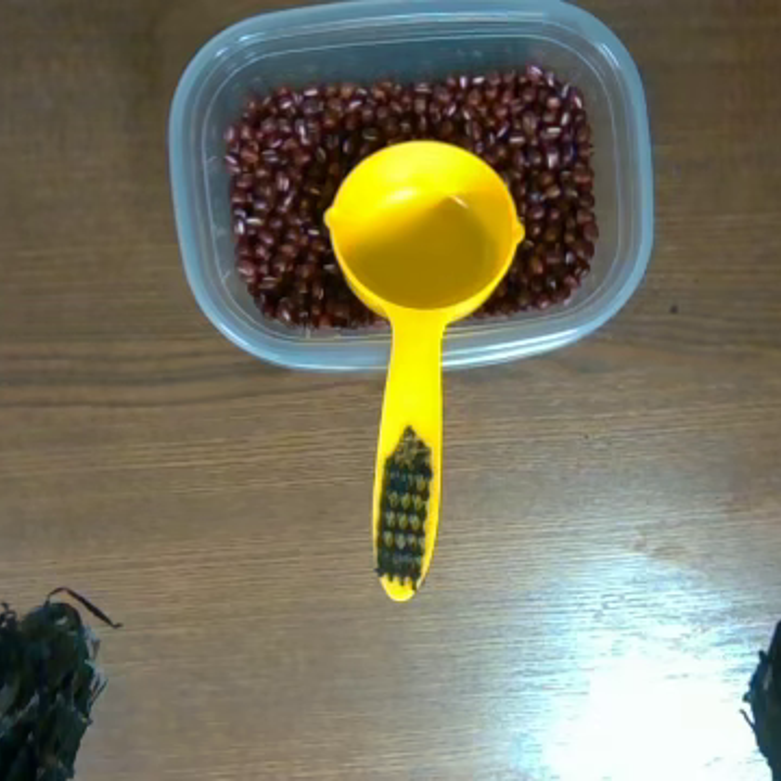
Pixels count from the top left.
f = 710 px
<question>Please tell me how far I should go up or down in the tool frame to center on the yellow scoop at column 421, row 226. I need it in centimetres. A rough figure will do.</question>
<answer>up: 2 cm</answer>
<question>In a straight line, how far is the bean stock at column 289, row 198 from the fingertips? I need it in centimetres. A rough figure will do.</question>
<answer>21 cm</answer>
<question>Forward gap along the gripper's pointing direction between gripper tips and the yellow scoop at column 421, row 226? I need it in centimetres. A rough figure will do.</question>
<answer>18 cm</answer>
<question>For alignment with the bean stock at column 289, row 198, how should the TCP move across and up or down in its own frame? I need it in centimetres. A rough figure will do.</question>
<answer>left: 5 cm and up: 3 cm</answer>
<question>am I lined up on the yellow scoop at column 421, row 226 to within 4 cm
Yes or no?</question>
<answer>yes</answer>
